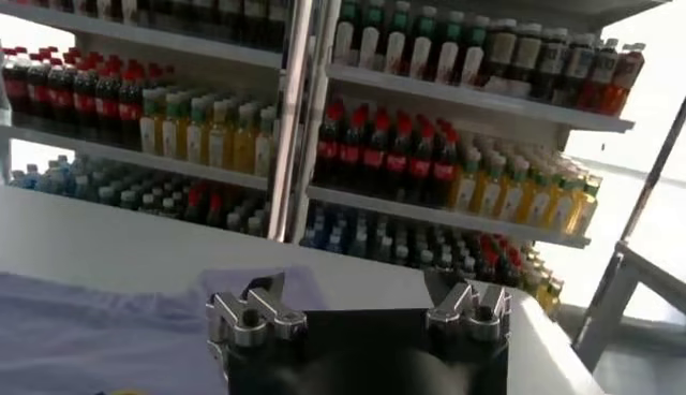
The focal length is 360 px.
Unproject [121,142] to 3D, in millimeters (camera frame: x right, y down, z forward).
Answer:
(-706, -185, 1103)

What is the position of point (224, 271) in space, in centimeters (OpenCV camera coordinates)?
(-16.0, 9.0, 46.2)

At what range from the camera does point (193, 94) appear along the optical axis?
1.12 m

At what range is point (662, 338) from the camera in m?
1.90

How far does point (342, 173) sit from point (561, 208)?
0.66 meters

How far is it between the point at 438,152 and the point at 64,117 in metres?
1.15

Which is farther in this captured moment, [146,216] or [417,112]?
[417,112]

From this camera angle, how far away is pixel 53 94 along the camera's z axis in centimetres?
105.7

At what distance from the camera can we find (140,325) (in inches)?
13.83

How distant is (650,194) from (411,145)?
0.63 meters

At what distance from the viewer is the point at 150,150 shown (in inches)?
42.89

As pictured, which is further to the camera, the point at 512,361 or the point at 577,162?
the point at 577,162

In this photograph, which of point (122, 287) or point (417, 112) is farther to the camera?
point (417, 112)

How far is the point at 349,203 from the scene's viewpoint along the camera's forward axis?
1072 millimetres

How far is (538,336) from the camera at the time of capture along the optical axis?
1.482 feet

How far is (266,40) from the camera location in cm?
101.8

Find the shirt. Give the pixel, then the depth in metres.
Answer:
[97, 322], 0.347 metres

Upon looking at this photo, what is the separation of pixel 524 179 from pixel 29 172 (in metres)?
1.60
